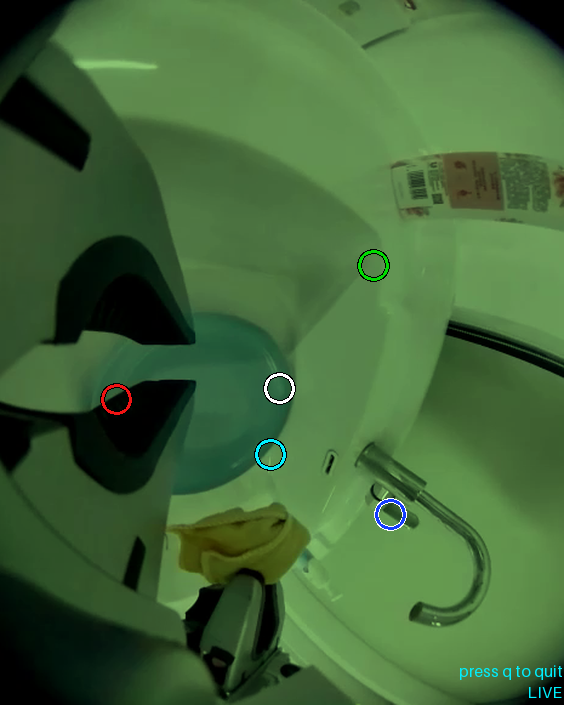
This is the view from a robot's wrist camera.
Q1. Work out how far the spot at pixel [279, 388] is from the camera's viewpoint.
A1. About 25.4 centimeters

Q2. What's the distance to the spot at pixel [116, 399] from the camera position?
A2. About 7.6 centimeters

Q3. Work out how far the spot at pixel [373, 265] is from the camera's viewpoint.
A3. About 17.1 centimeters

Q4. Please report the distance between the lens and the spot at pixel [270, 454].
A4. About 32.2 centimeters

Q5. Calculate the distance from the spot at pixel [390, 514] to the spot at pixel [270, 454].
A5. About 24.2 centimeters

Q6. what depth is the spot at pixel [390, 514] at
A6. About 21.1 centimeters

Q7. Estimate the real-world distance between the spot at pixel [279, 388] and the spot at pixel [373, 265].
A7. About 19.2 centimeters

